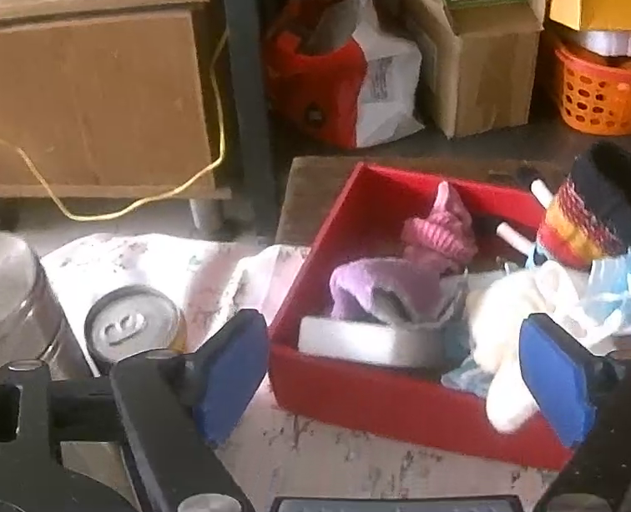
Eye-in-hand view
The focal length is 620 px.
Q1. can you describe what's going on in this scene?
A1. a gripper with blue pads is reaching over a table covered with a patterned light cloth. there's an open red box holding soft items, including a cream plush and some pink and purple fabric, with a metal can off to the left. behind it are a wooden cabinet, a red and white bag, a cardboard box and an orange basket.

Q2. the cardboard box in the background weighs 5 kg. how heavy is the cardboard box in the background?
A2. 5 kg

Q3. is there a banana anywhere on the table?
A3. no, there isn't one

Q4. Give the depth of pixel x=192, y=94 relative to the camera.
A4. 680 millimeters.

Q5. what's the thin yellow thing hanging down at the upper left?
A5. a yellow cord or cable

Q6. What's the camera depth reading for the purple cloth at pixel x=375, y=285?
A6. 308 millimeters.

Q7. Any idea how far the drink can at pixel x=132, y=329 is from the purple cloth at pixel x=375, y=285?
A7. 123 millimeters.

